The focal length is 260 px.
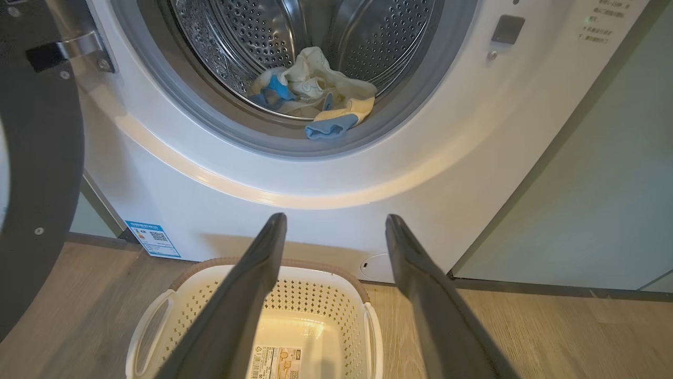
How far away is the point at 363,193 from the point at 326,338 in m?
0.288

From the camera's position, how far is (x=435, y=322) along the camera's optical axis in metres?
0.067

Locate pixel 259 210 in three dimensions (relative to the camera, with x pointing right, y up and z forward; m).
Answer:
(-0.118, -0.043, 0.391)

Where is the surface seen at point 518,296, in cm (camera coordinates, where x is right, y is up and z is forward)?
(40.5, -25.5, 56.6)

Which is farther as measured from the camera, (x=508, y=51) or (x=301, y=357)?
(x=301, y=357)

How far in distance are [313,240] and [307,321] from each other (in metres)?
0.167

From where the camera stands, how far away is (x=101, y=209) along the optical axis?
41.0 centimetres

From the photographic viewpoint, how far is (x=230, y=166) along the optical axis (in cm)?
35.4

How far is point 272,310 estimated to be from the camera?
47.6cm

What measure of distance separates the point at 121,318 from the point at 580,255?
84.8 cm

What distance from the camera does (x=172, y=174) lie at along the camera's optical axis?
0.346 metres

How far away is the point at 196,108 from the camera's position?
300mm

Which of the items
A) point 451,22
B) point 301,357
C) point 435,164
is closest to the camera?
point 451,22

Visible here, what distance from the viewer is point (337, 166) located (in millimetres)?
348

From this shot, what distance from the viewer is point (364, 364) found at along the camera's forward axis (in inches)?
13.42

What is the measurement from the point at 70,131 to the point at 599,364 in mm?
919

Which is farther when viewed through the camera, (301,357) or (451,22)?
(301,357)

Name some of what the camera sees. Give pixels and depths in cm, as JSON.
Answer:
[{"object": "paper label", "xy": [275, 362], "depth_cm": 43.0}, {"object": "matt grey rubbery seal", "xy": [237, 135], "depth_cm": 32.5}, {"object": "basket", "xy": [315, 295], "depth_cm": 44.8}, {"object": "washing machine", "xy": [220, 210], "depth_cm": 39.5}, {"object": "clothes", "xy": [315, 83], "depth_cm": 41.2}]
